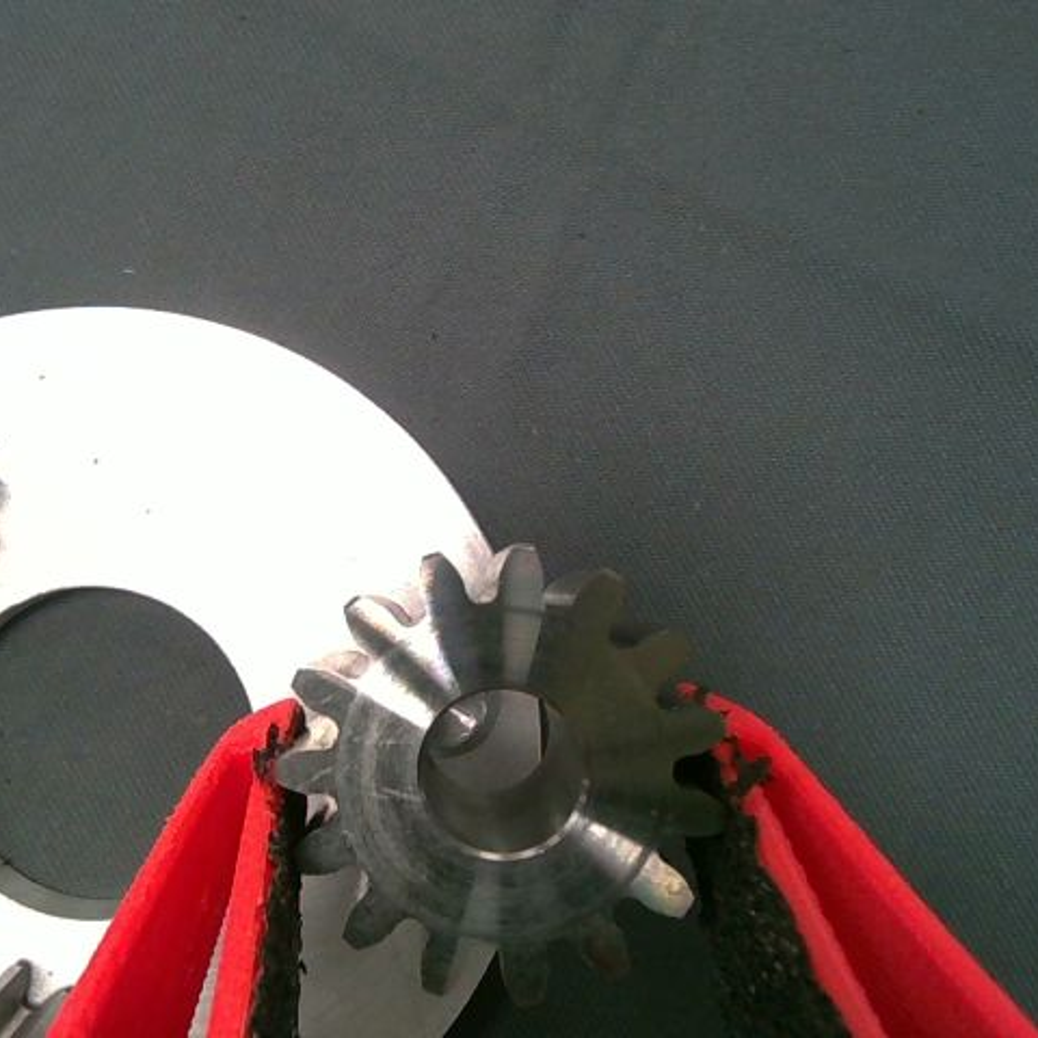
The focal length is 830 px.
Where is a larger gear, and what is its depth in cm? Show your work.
Location: (522, 866)
Edge pixels: (418, 588), (588, 960)
Span in pixels = sqrt((588 - 418)^2 + (960 - 588)^2) = 409 px
True span: about 3.8 cm
Distance = focal length * true span / span in pixels = 830 * 3.8 / 409 = 7.7 cm
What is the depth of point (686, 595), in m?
0.139
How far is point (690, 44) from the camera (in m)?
0.144
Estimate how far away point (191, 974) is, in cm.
7.3
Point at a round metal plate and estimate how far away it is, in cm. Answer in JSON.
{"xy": [180, 463], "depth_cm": 12.8}
